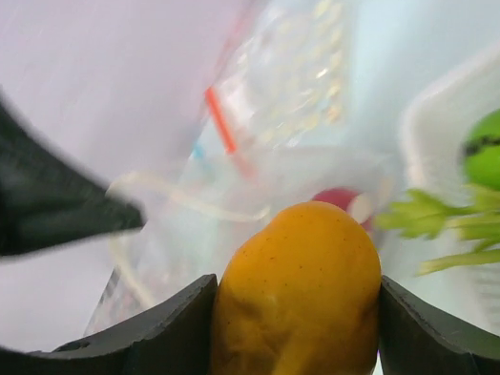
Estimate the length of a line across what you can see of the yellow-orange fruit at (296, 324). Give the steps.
True size ≈ 5.7 cm
Opposite edges: (213, 315), (377, 334)
Size in the image = √((377 - 213)² + (334 - 315)²) = 165 px
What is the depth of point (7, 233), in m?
0.22
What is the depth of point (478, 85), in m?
0.31
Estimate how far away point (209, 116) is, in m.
0.72
